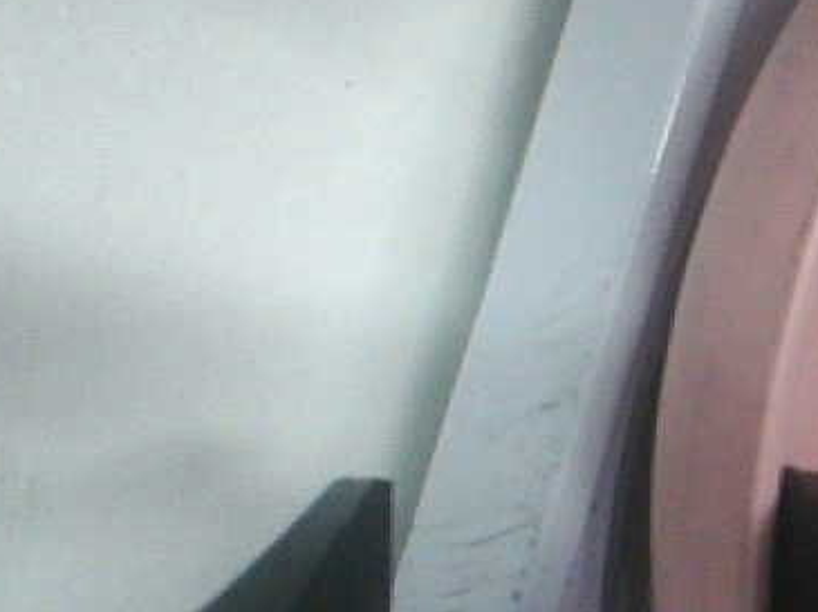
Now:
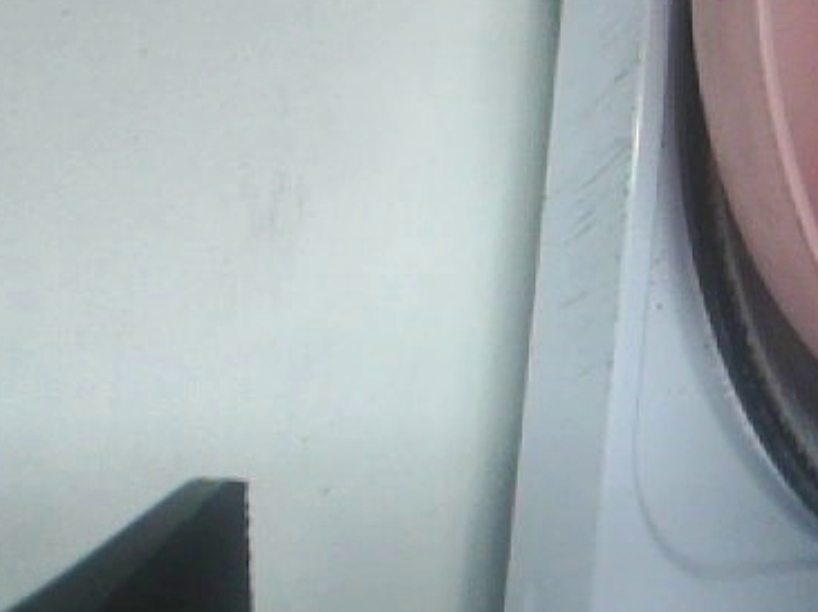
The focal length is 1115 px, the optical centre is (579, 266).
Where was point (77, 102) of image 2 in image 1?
out of view
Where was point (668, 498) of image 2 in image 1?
out of view
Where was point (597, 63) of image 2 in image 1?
[523, 369]
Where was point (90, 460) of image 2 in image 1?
out of view
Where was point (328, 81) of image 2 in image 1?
[113, 314]
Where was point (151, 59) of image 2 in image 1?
out of view
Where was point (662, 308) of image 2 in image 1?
out of view
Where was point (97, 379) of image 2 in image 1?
out of view
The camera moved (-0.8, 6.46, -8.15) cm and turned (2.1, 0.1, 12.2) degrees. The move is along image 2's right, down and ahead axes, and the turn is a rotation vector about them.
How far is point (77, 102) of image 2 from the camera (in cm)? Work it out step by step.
Match in image 1: out of view, so can't triangulate
Estimated depth ≈ 20.4 cm
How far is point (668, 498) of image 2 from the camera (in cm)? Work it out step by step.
Match in image 1: out of view, so can't triangulate
Estimated depth ≈ 23.9 cm
